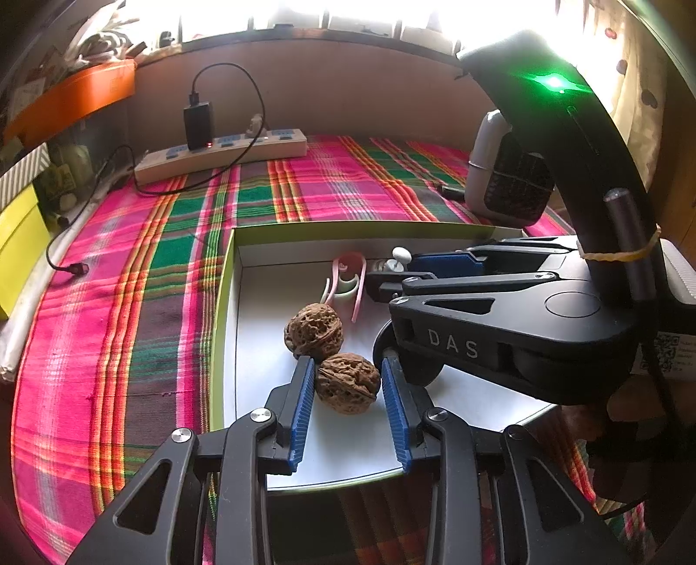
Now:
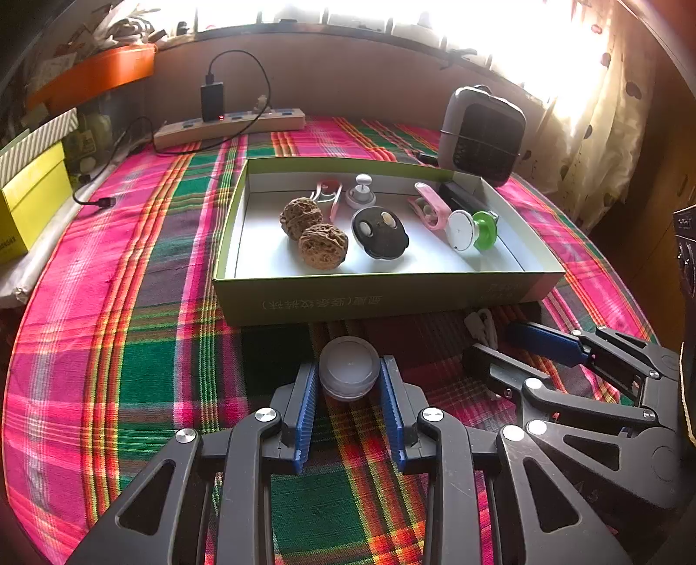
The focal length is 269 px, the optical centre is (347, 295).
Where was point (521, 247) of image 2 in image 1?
hidden
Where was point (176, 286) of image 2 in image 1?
[167, 423]
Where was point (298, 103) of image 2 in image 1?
[297, 122]
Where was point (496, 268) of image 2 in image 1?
hidden
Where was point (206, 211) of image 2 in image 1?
[190, 298]
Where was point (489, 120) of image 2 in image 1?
[526, 152]
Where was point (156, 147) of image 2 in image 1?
[137, 182]
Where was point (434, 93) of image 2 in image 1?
[449, 106]
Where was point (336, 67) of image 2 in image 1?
[340, 78]
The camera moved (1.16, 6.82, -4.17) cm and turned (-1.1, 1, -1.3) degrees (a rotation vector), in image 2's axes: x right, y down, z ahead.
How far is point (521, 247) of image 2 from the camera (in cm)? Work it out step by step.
Same point in image 1: hidden, so can't triangulate
Depth ~ 20.6 cm
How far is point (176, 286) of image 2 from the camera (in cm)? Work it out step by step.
Same point in image 1: (167, 423)
Lens distortion: too large to triangulate
Depth ~ 14.6 cm
